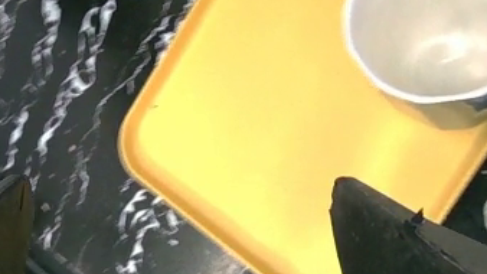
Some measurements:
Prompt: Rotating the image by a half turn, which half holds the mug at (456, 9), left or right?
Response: Left.

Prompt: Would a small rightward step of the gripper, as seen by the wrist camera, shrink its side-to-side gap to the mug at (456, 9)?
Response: Yes.

